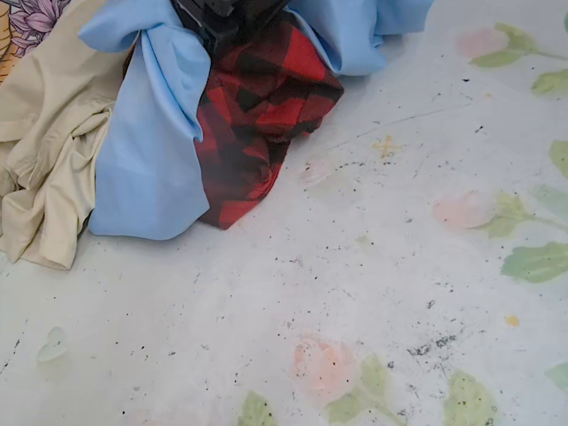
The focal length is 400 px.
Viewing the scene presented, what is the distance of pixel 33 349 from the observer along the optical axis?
1.185 feet

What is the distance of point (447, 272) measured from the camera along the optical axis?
1.019ft

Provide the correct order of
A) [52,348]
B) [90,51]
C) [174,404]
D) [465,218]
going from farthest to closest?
[90,51], [52,348], [465,218], [174,404]

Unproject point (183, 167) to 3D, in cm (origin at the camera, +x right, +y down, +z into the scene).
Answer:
(-8.9, -3.6, 34.6)

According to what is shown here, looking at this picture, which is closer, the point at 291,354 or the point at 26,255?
the point at 291,354

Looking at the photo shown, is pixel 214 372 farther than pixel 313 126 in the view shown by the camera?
No

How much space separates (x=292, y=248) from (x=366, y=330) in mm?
94

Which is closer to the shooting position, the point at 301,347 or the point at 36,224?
the point at 301,347

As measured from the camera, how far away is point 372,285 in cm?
31.8

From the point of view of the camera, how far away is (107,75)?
41.7 centimetres

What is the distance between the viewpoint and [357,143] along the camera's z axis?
0.404 m

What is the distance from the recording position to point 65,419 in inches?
12.32

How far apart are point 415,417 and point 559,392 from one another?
0.270 feet

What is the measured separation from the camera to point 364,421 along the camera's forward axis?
26.4 centimetres

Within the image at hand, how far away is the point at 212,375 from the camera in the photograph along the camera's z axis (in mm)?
306

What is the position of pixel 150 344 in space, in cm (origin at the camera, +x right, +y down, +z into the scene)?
(-11.8, 10.8, 33.4)

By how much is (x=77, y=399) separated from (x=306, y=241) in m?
0.238

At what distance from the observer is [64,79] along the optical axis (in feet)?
1.308

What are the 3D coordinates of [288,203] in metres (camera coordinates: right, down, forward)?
(0.002, -0.007, 0.385)

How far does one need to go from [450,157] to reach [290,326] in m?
0.193

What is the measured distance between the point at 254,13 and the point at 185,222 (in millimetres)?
172

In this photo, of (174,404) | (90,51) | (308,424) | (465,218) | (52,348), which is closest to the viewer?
(308,424)

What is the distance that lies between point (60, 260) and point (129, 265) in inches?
2.67
